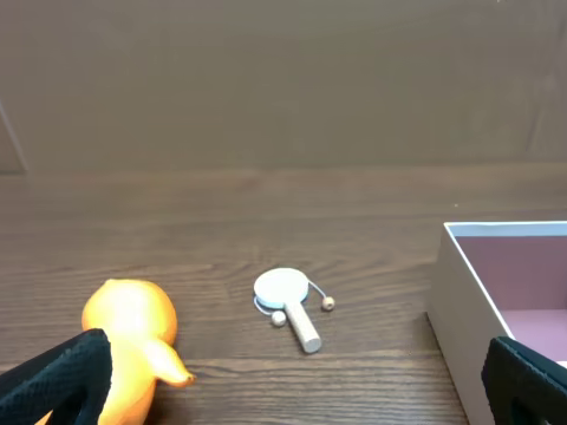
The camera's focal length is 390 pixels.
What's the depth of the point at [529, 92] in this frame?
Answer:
Approximately 0.551 m.
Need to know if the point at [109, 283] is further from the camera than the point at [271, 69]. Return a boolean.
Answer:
False
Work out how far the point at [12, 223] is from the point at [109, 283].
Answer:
Approximately 0.301 m.
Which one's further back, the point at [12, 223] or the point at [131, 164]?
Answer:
The point at [131, 164].
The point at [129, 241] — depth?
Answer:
Approximately 0.447 m.
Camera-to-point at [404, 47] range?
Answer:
Approximately 0.524 m.
